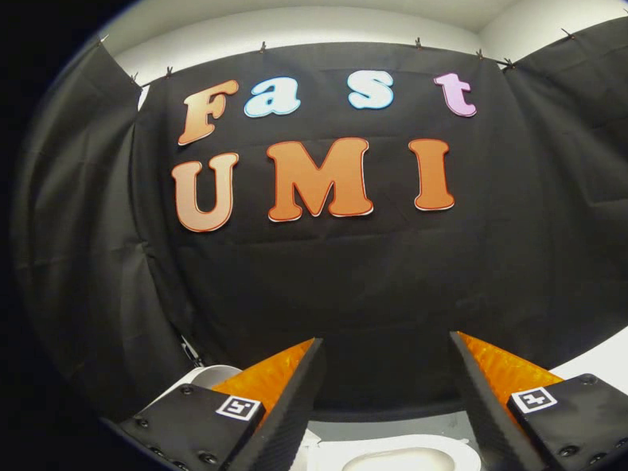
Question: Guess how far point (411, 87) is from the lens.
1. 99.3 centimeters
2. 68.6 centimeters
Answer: 1

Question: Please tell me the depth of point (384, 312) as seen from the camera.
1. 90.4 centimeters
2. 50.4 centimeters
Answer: 1

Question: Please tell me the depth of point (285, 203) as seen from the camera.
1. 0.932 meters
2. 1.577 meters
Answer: 1

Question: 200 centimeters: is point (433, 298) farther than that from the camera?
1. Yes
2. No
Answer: 2

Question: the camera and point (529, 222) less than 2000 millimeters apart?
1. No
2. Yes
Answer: 2

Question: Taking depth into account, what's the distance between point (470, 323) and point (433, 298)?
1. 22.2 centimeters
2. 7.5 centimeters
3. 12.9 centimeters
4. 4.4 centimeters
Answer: 1

